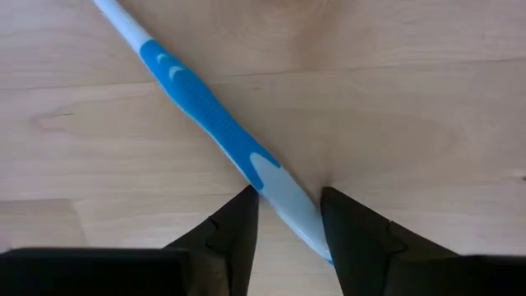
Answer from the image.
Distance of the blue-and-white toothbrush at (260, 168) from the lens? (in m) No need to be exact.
Looks like 0.09 metres.
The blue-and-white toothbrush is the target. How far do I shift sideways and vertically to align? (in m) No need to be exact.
Correction is 0.01 metres left and 0.02 metres up.
